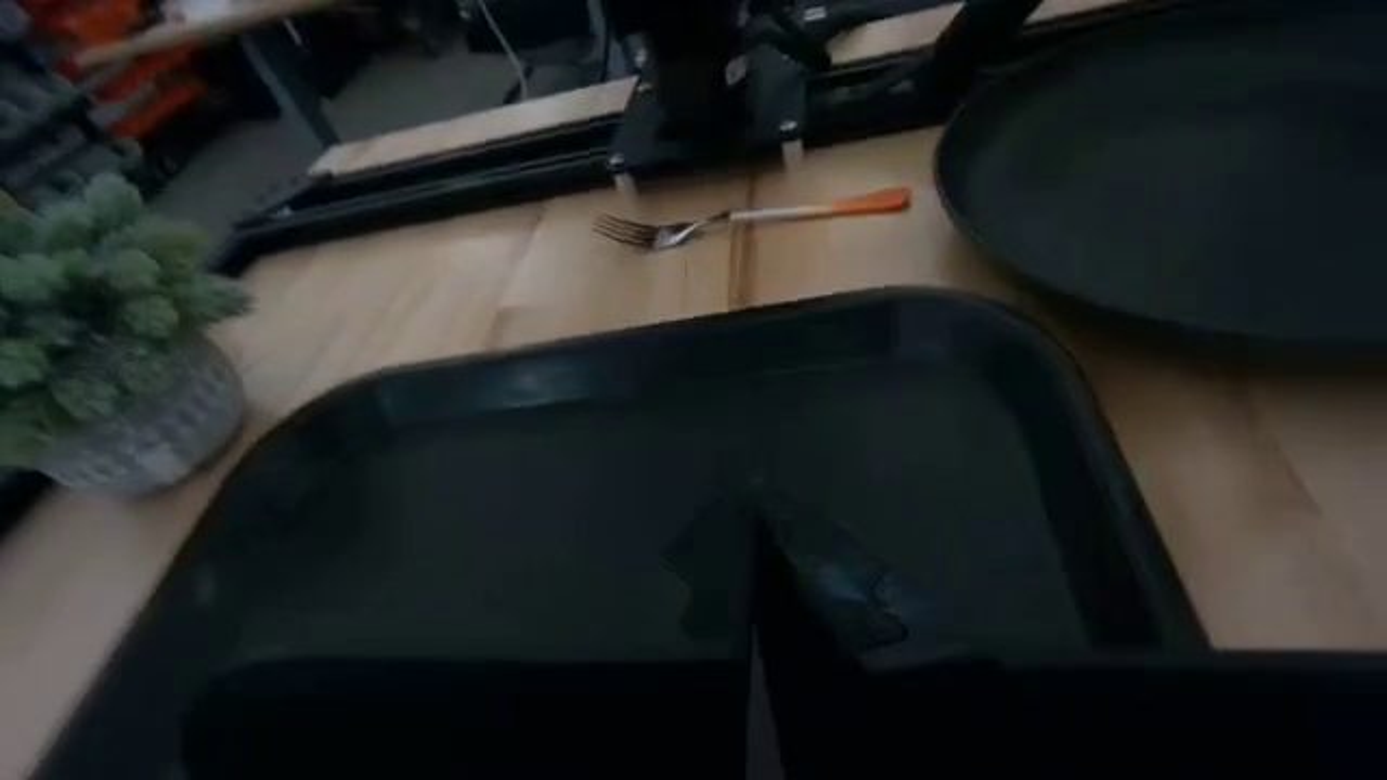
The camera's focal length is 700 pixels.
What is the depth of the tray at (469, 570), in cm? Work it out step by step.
Physical size ≈ 36.1 cm
Edge pixels: (119, 647), (1130, 478)
Size in pixels = √((1130 - 119)² + (647 - 478)²) = 1025 px
Depth = focal length × physical size / size in pixels = 700 × 36.1 / 1025 = 24.7 cm
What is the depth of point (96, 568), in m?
0.34
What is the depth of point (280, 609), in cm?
28.4
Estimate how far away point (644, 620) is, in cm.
6.4
